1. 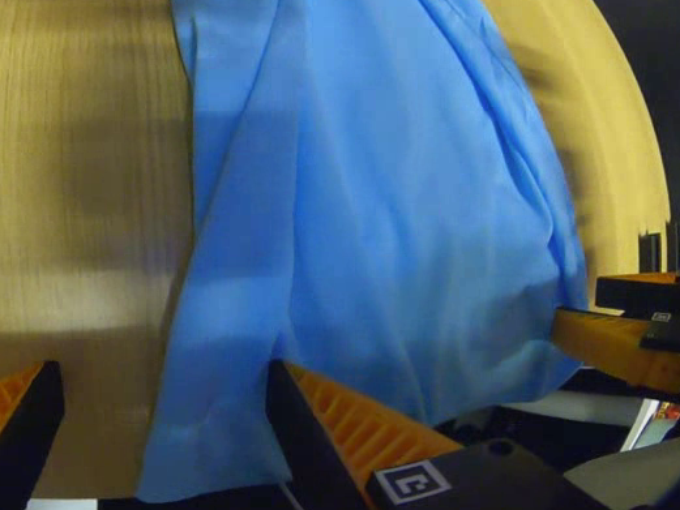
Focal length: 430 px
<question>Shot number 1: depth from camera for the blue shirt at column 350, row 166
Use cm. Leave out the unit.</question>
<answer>18.4</answer>
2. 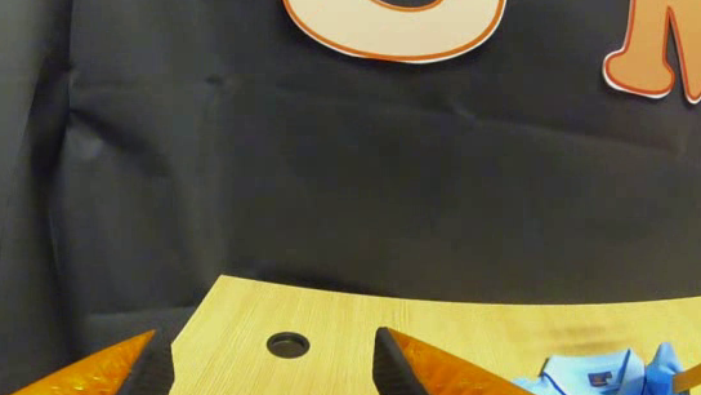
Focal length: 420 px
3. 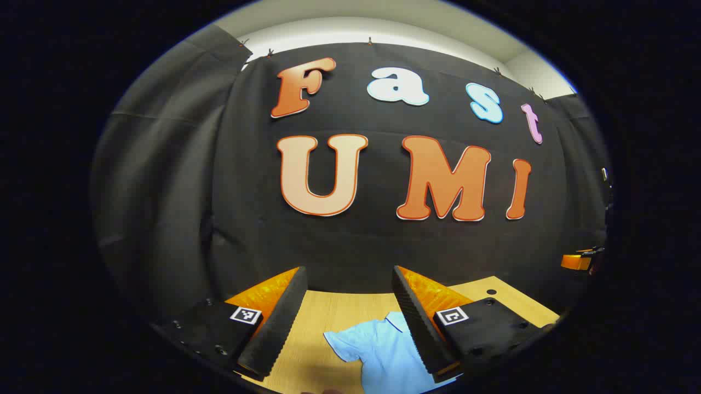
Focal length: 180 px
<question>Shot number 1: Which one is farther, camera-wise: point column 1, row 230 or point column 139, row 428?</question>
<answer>point column 139, row 428</answer>
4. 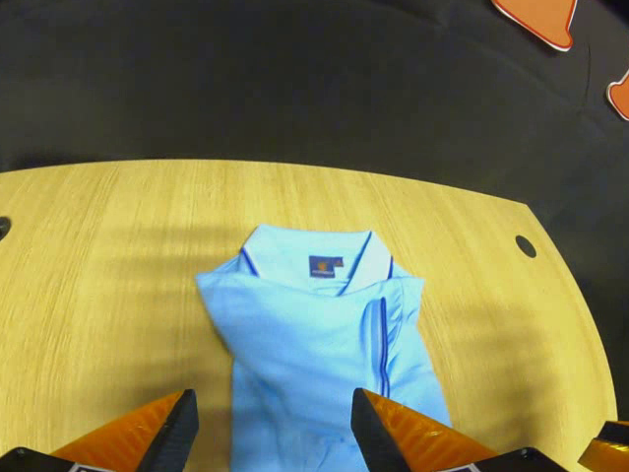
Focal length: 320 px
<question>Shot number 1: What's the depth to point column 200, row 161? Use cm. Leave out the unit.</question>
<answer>15.0</answer>
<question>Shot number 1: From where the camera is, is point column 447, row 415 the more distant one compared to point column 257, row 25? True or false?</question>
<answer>True.</answer>
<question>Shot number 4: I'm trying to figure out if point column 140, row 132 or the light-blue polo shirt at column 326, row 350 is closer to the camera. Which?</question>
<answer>light-blue polo shirt at column 326, row 350</answer>
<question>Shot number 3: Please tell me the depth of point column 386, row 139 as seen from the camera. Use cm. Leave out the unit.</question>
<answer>56.6</answer>
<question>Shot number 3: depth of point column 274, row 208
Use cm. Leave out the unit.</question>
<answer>61.9</answer>
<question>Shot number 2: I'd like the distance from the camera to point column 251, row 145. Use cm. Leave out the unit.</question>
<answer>54.6</answer>
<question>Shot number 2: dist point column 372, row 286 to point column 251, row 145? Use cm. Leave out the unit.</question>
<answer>30.1</answer>
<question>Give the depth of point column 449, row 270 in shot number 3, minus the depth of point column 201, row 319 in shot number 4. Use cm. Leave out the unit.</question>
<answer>33.2</answer>
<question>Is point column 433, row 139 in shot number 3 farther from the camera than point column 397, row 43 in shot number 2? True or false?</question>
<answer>True.</answer>
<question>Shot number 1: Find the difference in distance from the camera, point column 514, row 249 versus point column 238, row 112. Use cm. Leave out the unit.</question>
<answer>8.2</answer>
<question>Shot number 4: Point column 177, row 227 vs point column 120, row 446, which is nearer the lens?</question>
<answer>point column 120, row 446</answer>
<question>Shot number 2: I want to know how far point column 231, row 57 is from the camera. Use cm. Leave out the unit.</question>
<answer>50.2</answer>
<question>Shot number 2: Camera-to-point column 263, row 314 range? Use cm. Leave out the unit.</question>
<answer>55.9</answer>
